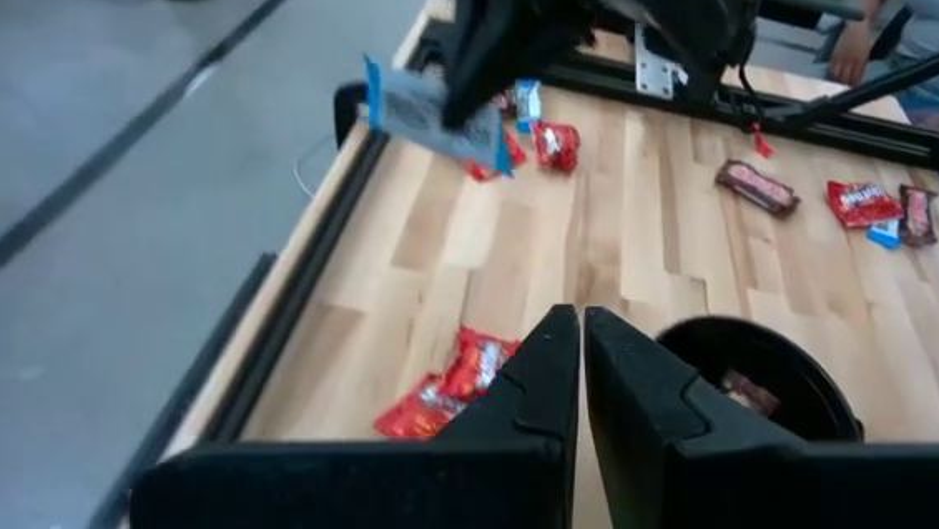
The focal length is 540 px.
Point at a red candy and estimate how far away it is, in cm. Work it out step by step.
Location: (555, 138)
Edge pixels: (536, 145), (577, 149)
Apparent size = √((577 − 536)² + (149 − 145)²) = 41 px
Real size ≈ 4.8 cm
Distance from the camera = focal length × real size / apparent size = 540 × 4.8 / 41 = 63.2 cm
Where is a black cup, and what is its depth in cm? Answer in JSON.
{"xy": [722, 345], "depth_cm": 38.6}
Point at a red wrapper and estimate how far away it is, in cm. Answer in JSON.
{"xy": [863, 203], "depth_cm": 64.9}
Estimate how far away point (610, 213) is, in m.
0.588
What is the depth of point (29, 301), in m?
1.287
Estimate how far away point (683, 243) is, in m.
0.577
